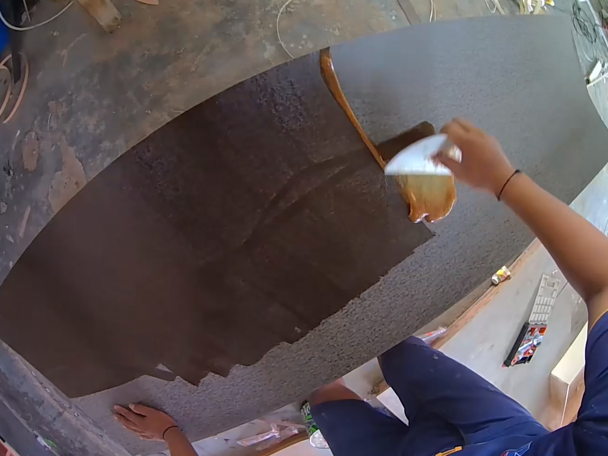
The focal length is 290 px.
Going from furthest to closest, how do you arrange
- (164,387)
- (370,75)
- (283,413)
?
(283,413)
(164,387)
(370,75)

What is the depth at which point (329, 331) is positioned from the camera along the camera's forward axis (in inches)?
18.88

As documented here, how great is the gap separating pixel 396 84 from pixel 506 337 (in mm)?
1565

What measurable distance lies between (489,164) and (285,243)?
1.045ft

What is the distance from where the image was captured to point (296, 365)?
479 millimetres

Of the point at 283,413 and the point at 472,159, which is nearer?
the point at 472,159

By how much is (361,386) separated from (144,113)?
1.435 m

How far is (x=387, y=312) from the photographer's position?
486 millimetres

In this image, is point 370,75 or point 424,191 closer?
point 370,75

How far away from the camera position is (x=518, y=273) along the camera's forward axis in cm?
116.6

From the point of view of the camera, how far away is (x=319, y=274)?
45.8 cm

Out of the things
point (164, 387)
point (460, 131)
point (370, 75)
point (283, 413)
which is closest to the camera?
point (460, 131)

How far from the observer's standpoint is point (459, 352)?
119.1 centimetres

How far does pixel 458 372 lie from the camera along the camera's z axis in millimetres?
435

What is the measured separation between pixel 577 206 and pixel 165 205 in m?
2.278

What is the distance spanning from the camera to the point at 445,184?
46.6cm

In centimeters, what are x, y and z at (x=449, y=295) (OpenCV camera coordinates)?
(27.6, 13.3, 48.7)

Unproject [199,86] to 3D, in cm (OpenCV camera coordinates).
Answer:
(-35.5, -44.9, 80.0)

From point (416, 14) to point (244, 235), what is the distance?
1111 mm

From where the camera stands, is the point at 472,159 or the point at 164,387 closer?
the point at 472,159

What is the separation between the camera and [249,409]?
0.477 meters

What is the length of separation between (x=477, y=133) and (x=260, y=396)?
582 millimetres

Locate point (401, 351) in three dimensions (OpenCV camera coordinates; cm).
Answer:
(20.1, 26.9, 54.7)
